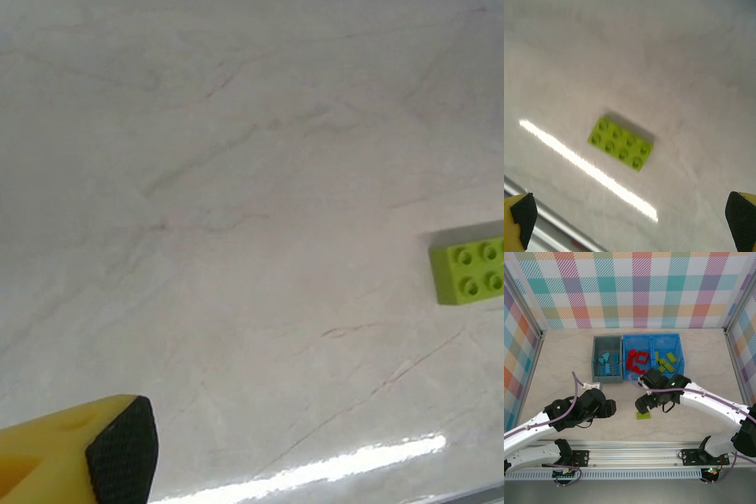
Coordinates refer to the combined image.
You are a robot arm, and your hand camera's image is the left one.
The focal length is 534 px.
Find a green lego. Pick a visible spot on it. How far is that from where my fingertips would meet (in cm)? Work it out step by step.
Where the fingertips would meet: at (331, 422), depth ~ 9.3 cm
Green lego: at (492, 267), depth ~ 28.7 cm
Forward = object depth - fingertip depth = 28.7 - 9.3 = 19.4 cm
Right of the fingertips ~ 8.9 cm
Down from the fingertips ~ -1.0 cm
Total distance = sqrt(forward**2 + right**2 + down**2) = sqrt(19.4**2 + 8.9**2 + (-1.0)**2) = 21.4 cm
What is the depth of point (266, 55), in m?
0.28
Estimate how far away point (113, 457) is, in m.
0.08
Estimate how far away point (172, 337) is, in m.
0.25
